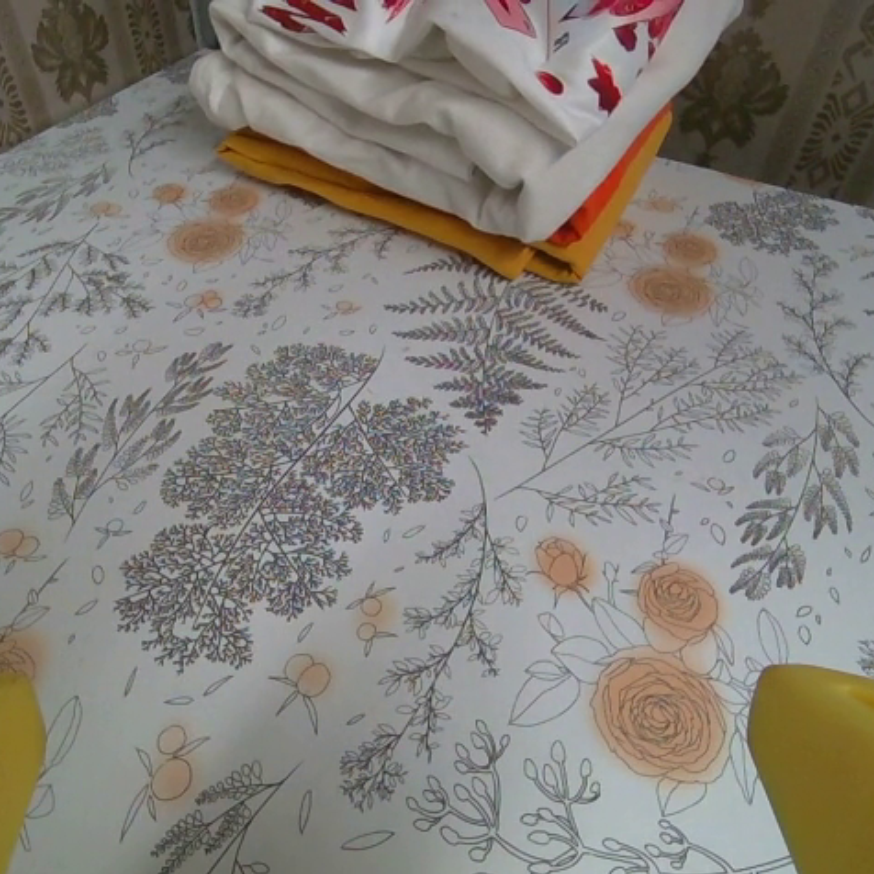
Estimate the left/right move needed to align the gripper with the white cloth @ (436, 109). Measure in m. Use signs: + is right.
0.020
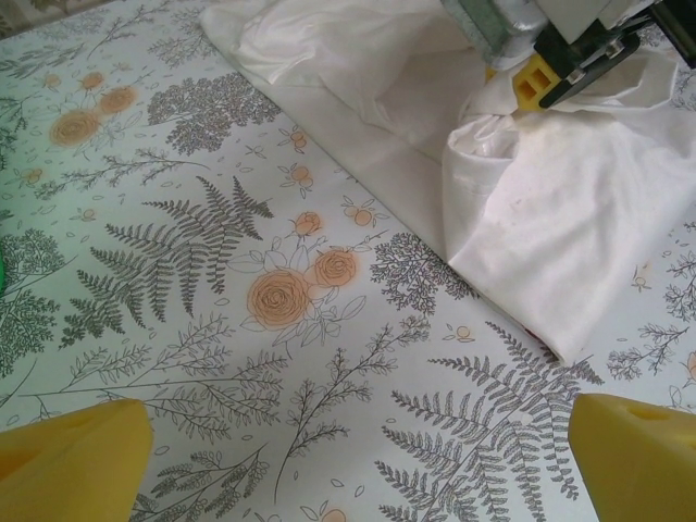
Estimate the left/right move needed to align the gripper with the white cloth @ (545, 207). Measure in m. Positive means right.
0.115
